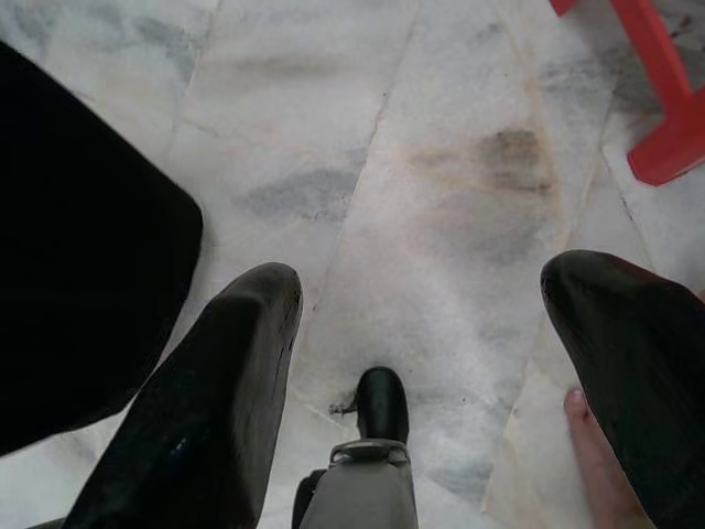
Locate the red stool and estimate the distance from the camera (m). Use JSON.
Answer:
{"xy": [676, 104], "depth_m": 0.542}

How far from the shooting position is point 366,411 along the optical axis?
595 mm

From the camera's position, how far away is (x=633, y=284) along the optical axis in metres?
0.074

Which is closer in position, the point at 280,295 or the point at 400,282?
the point at 280,295

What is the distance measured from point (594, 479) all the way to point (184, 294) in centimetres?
63.0

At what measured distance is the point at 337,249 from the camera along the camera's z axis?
0.677m

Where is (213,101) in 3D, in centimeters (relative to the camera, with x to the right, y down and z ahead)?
(-22.9, -25.3, 70.9)

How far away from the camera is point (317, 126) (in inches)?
27.06

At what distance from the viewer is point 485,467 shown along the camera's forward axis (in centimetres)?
62.2

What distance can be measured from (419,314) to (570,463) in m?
0.289

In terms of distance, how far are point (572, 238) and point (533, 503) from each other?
37.6 cm

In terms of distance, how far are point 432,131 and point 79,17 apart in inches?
25.14

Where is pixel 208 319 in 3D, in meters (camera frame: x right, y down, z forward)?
(-0.023, 0.009, 0.069)

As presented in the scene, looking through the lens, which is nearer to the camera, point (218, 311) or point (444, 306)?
point (218, 311)

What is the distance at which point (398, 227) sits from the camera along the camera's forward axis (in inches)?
26.40

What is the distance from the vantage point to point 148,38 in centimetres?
73.4

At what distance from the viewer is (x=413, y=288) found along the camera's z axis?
2.168ft
